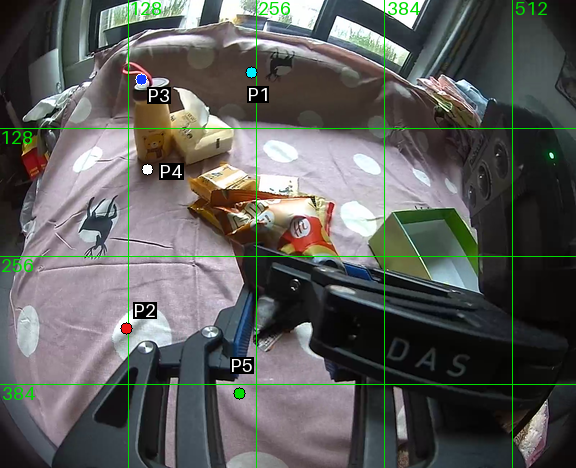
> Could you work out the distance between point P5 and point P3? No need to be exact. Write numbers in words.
sixty-two centimetres
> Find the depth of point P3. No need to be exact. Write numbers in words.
thirty-three centimetres
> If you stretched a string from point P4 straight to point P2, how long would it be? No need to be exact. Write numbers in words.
twenty-five centimetres
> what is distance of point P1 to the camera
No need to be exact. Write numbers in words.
forty-two centimetres
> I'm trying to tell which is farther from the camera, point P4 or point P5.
point P4
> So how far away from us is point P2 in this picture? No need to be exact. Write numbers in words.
seventeen centimetres
